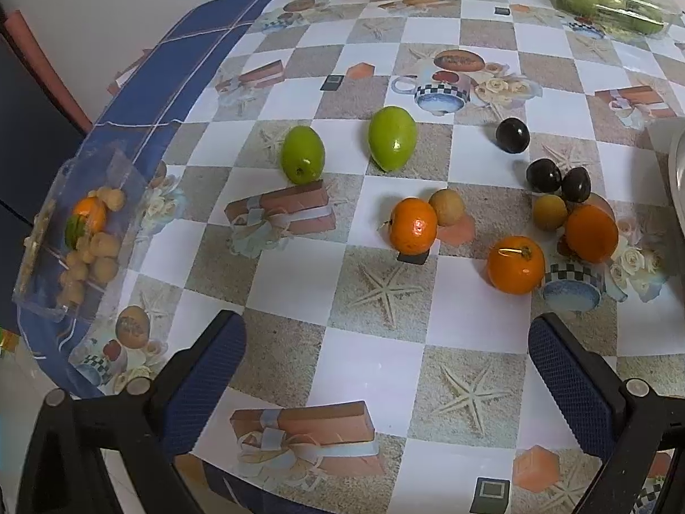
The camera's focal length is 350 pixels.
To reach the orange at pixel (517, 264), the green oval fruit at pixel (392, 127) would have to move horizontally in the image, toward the right.
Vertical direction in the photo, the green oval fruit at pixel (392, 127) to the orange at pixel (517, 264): down.
